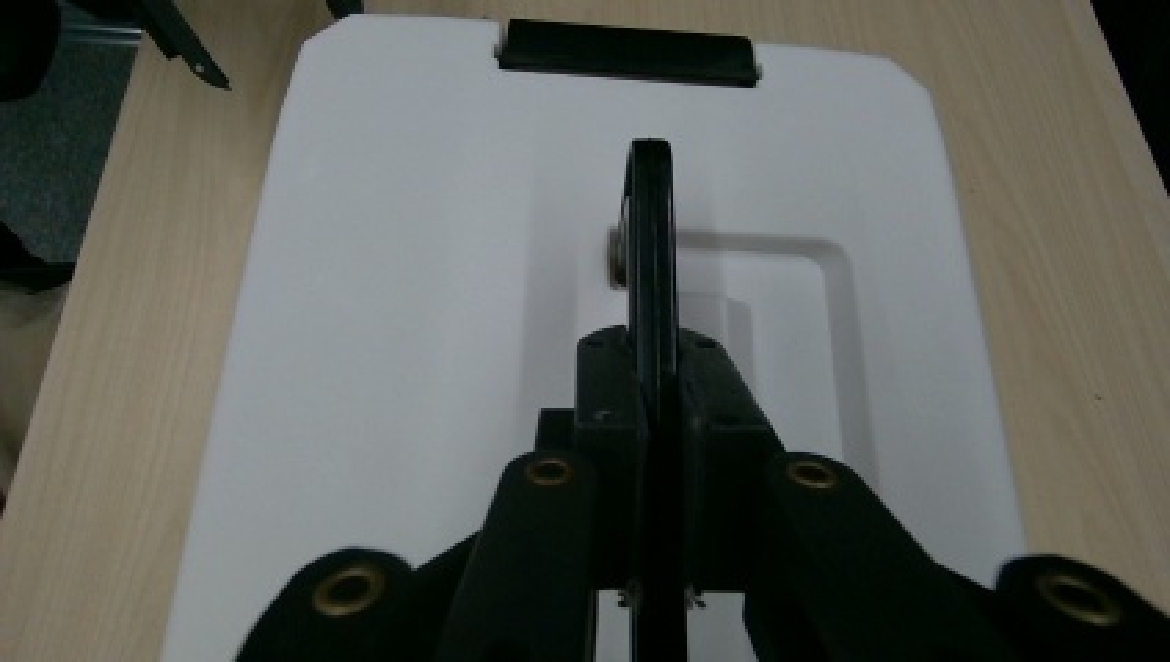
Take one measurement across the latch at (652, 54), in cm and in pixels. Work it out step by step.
Actual size ≈ 6.4 cm
Edge pixels: (501, 43), (754, 62)
Apparent size = sqrt((754 - 501)^2 + (62 - 43)^2) = 254 px
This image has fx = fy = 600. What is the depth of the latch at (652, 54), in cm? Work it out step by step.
Depth = focal length * actual size / apparent size = 600 * 6.4 / 254 = 15.1 cm
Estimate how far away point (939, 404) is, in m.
0.122
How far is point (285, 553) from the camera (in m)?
0.096
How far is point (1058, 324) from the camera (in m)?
0.323
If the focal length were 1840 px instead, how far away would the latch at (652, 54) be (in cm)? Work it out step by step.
Depth = focal length * actual size / apparent size = 1840 * 6.4 / 254 = 46.4 cm
